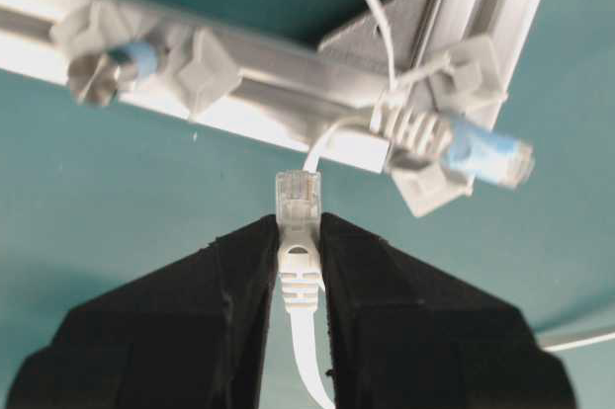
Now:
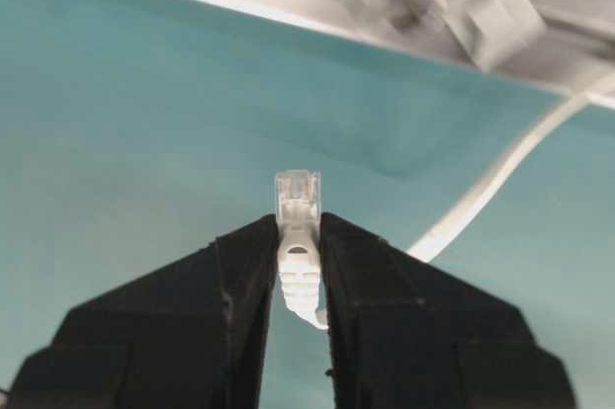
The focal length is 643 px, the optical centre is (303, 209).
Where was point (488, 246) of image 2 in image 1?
[12, 208]
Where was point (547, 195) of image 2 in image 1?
[53, 160]
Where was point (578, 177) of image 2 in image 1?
[77, 143]
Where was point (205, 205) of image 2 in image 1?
out of view
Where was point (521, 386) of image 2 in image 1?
on the gripper
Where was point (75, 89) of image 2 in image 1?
out of view
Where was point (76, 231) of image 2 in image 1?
out of view
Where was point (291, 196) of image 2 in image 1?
moved
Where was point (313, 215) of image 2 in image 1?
moved
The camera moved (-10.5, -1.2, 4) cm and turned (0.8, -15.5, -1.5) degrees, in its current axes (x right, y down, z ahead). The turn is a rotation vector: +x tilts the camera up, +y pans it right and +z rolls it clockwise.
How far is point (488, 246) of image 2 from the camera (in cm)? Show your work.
Match in image 1: (12, 208)
Lens distortion: small
Corrected for the turn = (12, 208) rotated by (-0.8, 15.5, 1.5) degrees = (203, 212)
Shift in x = 203 − 488 = -285 px
Pixels from centre = 203 − 303 = -100 px
Depth = (focal length × move right − pixels from centre × move ahead) / shift = (643 × (-10.5) − (-100) × 4) / (-285) = (-6751.5 − (-400)) / (-285) = -6351.5 / (-285) = 22.3 cm
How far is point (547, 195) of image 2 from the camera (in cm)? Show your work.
Match in image 1: (53, 160)
Lens distortion: small
Corrected for the turn = (53, 160) rotated by (-0.8, 15.5, 1.5) degrees = (240, 168)
Shift in x = 240 − 547 = -307 px
Pixels from centre = 240 − 303 = -63 px
Depth = (focal length × move right − pixels from centre × move ahead) / shift = (643 × (-10.5) − (-63) × 4) / (-307) = (-6751.5 − (-252)) / (-307) = -6499.5 / (-307) = 21.2 cm
